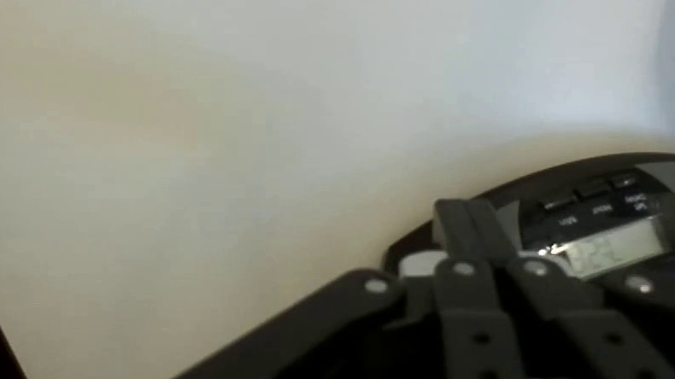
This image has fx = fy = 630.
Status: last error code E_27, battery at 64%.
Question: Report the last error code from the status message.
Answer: E_27

Question: Give me the range from the camera to pixel (19,343). Use inches.
Answer: around 7.4 in

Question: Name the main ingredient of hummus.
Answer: Chickpeas

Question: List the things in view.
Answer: A black gripper, a dark electronic device with a small screen and buttons, and a pale surface.

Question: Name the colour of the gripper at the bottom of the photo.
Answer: Black

Question: Camera distance of pixel (325,170)? Use inches.
Answer: around 7.7 in

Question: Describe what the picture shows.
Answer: A black gripper is in front of a dark, rounded electronic device with a small digital screen, which rests on a pale, plain surface.

